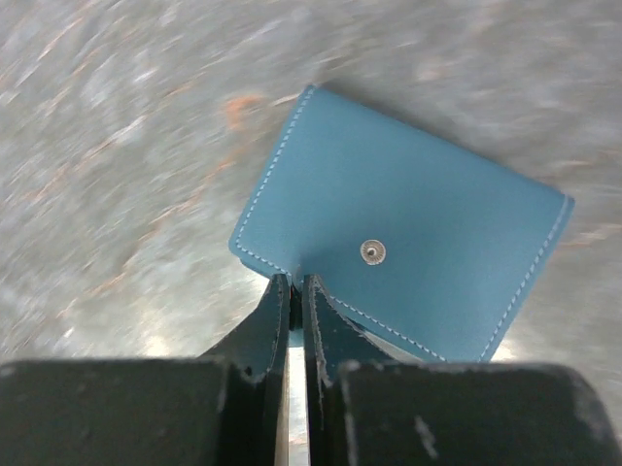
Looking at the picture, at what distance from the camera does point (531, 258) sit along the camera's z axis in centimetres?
14.6

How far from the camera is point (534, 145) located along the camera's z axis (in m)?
0.16

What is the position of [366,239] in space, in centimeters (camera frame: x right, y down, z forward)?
(2.0, 0.2, 15.3)

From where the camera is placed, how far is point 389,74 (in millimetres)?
167

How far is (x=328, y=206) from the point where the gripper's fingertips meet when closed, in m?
0.03

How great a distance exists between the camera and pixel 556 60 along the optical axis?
0.15 meters

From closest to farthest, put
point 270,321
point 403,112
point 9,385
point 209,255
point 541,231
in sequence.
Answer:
1. point 9,385
2. point 270,321
3. point 541,231
4. point 403,112
5. point 209,255

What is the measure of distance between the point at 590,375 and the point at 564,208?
66 millimetres

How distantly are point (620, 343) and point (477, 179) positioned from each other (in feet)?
0.27

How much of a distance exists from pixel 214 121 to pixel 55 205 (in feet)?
0.33

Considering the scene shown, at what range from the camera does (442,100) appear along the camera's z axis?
0.533ft

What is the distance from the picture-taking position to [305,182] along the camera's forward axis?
15.7cm

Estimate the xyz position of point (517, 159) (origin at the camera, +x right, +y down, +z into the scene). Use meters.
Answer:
(0.077, -0.027, 0.158)

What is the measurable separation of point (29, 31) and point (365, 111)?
0.598ft

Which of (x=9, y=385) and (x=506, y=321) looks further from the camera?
(x=506, y=321)

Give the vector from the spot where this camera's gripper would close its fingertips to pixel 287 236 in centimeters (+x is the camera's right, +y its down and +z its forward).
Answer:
(-0.5, -1.6, 0.9)

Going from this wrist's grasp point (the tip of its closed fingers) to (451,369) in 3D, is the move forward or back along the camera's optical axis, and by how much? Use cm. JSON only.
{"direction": "back", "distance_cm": 11.6}

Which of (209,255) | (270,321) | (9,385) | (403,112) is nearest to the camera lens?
(9,385)

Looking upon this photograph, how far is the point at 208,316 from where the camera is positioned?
0.652 ft

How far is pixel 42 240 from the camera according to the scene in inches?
8.71

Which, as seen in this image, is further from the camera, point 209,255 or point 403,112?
point 209,255

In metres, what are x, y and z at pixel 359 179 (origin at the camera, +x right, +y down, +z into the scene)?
(0.017, -0.020, 0.154)

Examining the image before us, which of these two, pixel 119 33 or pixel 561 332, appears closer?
pixel 561 332

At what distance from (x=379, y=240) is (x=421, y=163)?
31 millimetres

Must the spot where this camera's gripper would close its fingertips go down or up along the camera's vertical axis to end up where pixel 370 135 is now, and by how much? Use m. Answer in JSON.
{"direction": "up", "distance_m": 0.053}

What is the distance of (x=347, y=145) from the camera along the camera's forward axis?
15.5 cm

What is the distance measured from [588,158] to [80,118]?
0.23m
